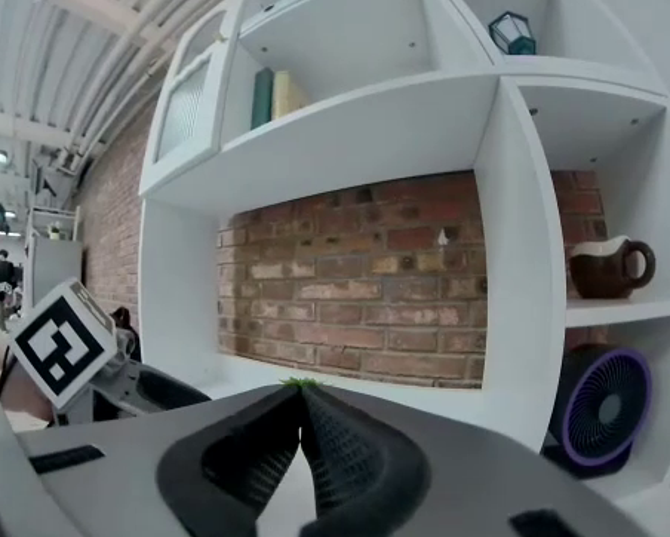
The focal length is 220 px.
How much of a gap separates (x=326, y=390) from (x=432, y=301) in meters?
0.472

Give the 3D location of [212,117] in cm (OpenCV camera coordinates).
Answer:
(-20.7, -27.0, 31.3)

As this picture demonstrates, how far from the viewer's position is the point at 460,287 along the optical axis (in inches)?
19.40

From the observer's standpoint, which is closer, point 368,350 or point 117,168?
point 368,350

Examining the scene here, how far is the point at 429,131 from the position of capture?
0.311 metres

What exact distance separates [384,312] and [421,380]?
19.0 cm

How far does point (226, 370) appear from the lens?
597mm

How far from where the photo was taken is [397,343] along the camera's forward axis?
0.531 metres

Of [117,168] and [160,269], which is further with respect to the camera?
[117,168]

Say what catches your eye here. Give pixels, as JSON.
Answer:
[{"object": "brown glazed jug", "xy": [608, 266]}]

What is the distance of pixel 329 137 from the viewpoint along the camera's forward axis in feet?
1.058

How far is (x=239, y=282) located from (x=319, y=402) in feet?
2.277

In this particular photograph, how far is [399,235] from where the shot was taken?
54.4 centimetres

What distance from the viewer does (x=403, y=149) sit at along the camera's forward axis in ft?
1.186

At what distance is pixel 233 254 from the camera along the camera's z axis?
2.377ft

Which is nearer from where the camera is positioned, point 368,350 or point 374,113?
point 374,113

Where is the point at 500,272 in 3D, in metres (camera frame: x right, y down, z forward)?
(0.264, 0.006, 0.326)

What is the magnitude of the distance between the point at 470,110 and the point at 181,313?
756 millimetres
